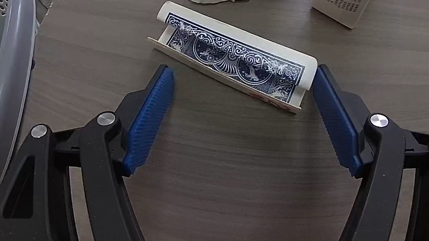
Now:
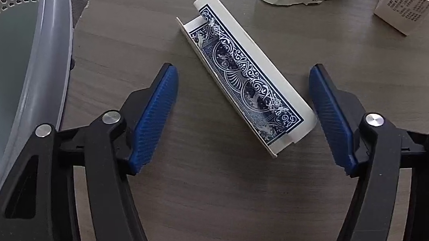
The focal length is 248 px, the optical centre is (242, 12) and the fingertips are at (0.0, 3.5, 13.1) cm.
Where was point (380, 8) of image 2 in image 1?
[315, 0]
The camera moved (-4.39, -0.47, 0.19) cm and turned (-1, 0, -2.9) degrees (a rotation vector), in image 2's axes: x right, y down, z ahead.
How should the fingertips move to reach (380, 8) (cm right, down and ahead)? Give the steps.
Match in image 1: (315, 0)
Lens distortion: too large to triangulate
Depth by eye: about 14.1 cm
Right of the camera: about 8.8 cm
Down from the camera: about -0.3 cm
Offset = (right, down, depth) - fingertips = (8.8, -0.3, 14.1) - (0.0, 3.5, 13.1) = (8.8, -3.8, 1.0) cm
Would closing now pinch that exact spot? no
